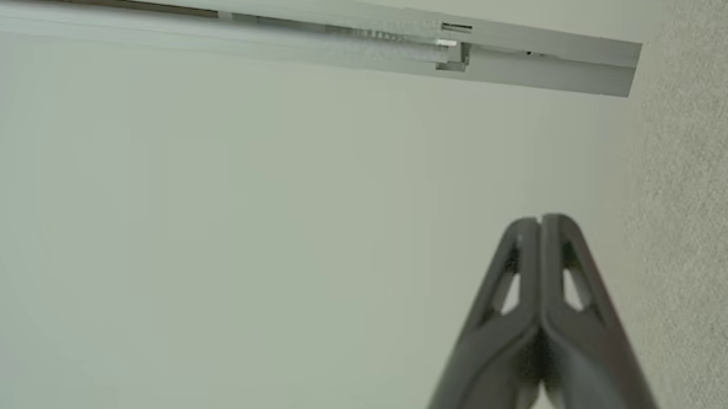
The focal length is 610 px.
**What's the depth of pixel column 658, row 118 in this frame? In meters, please.**
0.321 m.

**How far does the camera sit from pixel column 28, row 237? In meters, please.**
0.944 m.

**which of pixel column 517, row 98 and pixel column 154, row 280 does the camera see from farther away**
Pixel column 154, row 280.

